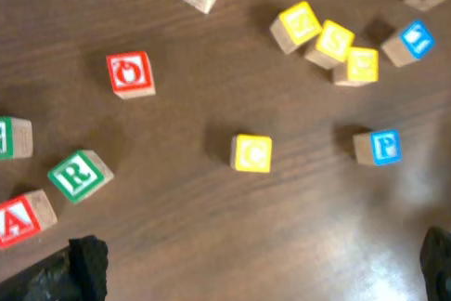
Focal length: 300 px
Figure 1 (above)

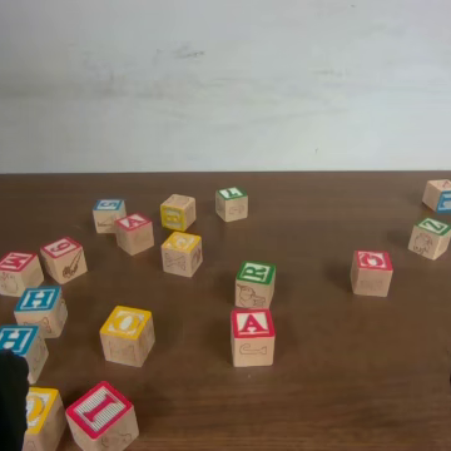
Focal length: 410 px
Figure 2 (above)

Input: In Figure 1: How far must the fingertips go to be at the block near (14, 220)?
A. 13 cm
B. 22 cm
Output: B
